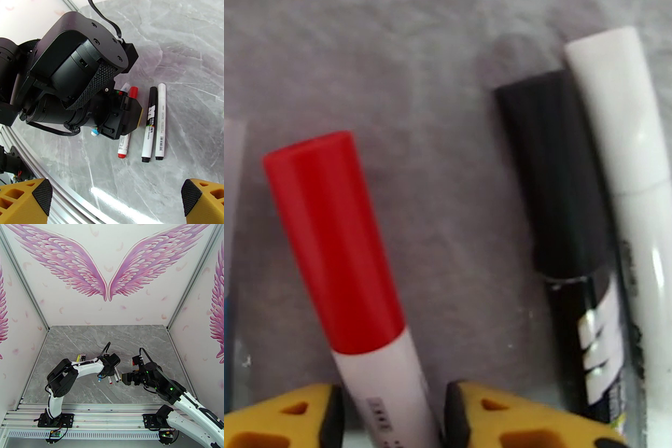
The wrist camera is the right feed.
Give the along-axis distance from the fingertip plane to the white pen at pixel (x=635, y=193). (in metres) 0.011 metres
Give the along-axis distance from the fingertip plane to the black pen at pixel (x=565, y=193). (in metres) 0.009 metres
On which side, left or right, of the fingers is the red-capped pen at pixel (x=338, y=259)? left
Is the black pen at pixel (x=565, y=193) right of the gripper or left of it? right
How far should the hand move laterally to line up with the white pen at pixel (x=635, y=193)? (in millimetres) right 45 millimetres
